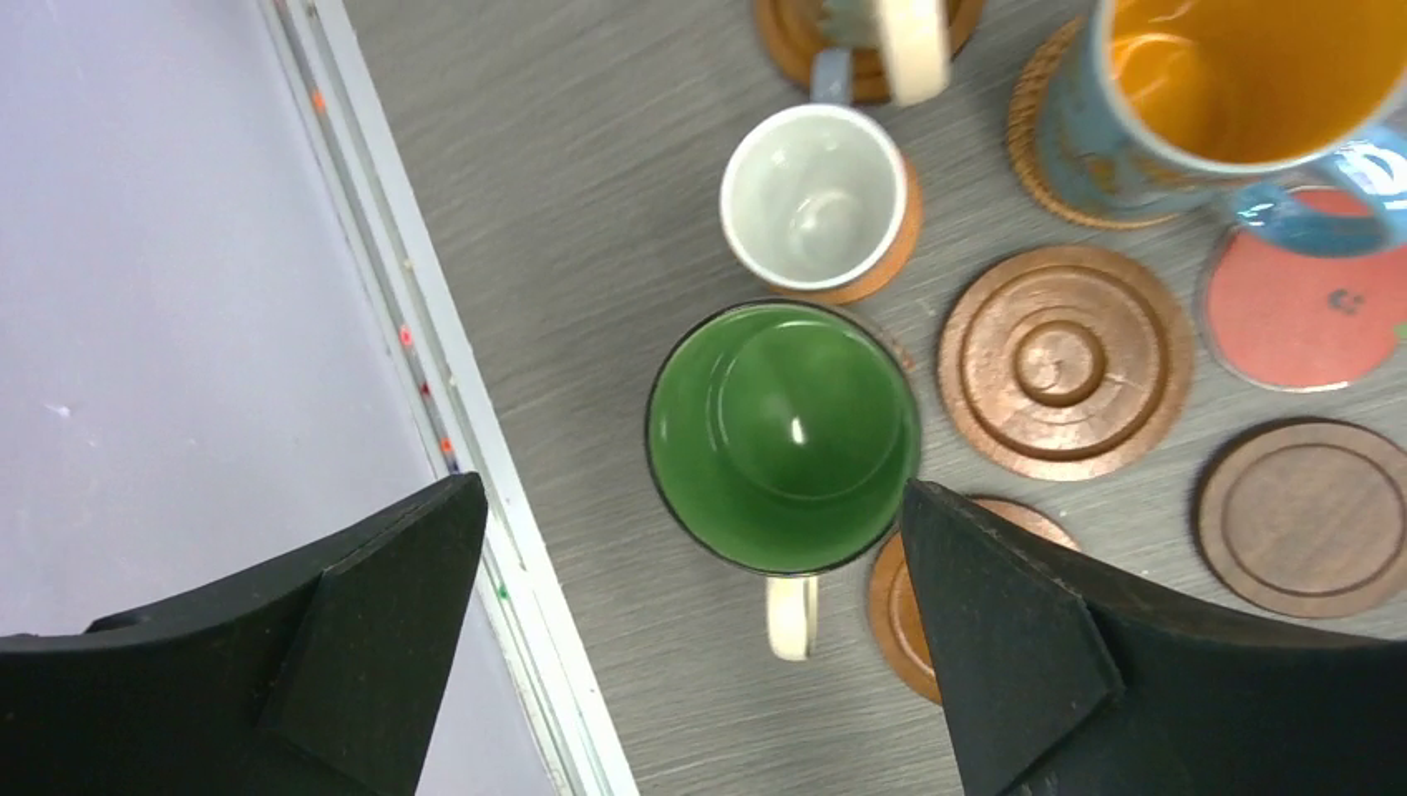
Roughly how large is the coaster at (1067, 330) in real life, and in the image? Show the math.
Real span ≈ 10.8 cm
Opposite edges: (1065, 246), (1065, 480)
Span in the image = 480 - 246 = 234 px
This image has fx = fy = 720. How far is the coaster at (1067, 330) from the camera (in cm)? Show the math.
Depth = focal length · real span / span in the image = 720 · 10.8 / 234 = 33.2 cm
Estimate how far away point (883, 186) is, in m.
0.266
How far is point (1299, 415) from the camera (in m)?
0.316
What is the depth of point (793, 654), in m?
0.289
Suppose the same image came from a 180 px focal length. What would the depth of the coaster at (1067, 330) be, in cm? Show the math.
Depth = focal length · real span / span in the image = 180 · 10.8 / 234 = 8.3 cm
